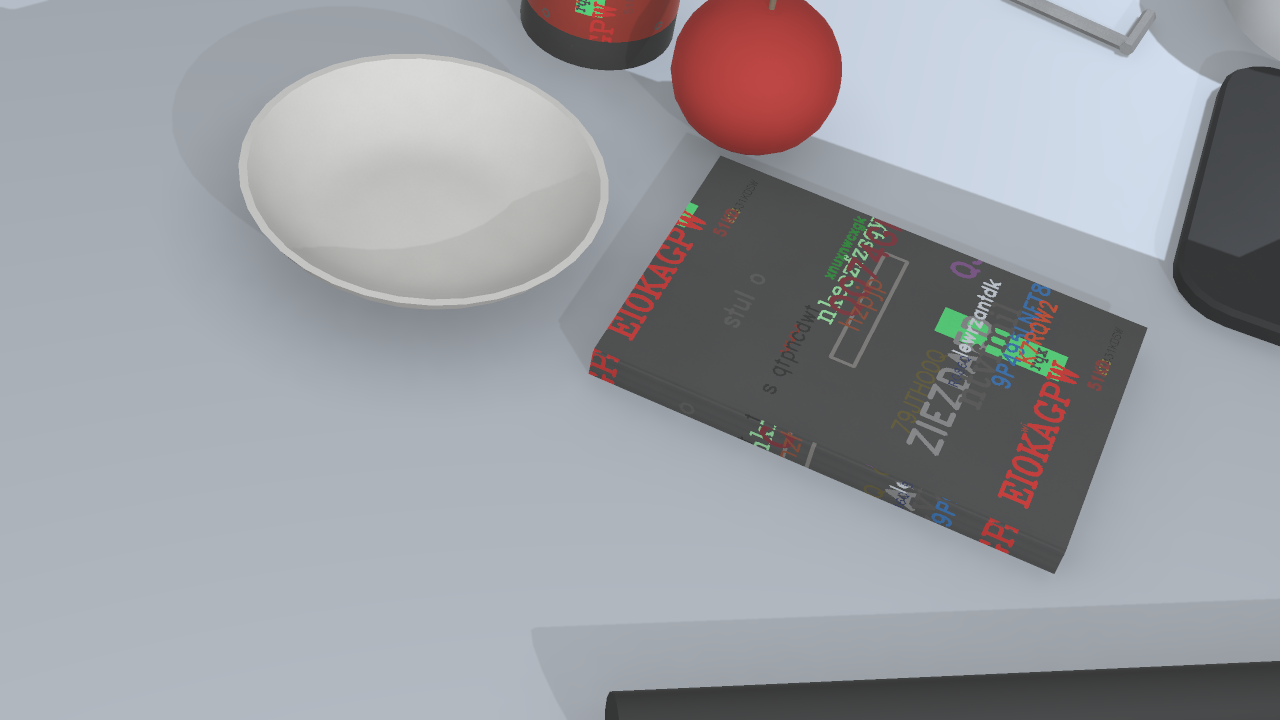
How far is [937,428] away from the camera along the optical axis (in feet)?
2.315

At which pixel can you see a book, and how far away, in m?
(876, 360), 0.724 m

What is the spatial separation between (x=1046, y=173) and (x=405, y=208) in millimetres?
270

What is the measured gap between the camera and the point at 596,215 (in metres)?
0.733

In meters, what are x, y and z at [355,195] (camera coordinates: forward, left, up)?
(0.754, 0.108, 0.062)

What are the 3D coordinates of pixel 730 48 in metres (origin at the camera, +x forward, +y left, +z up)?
(0.765, -0.035, 0.120)

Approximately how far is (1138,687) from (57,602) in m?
0.340

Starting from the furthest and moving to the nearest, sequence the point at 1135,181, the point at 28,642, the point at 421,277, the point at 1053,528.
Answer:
the point at 1135,181 > the point at 421,277 > the point at 1053,528 > the point at 28,642

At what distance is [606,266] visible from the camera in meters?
0.754

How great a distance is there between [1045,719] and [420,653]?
0.643 ft

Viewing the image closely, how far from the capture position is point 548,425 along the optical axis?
2.286 ft

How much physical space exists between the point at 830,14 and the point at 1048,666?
0.343 m

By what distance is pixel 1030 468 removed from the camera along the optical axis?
699mm

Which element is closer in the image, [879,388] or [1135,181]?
[879,388]

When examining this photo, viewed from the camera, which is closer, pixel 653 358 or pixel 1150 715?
pixel 1150 715

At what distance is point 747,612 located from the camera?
0.655 meters

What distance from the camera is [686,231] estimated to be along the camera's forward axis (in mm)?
755

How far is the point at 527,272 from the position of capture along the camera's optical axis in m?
0.730
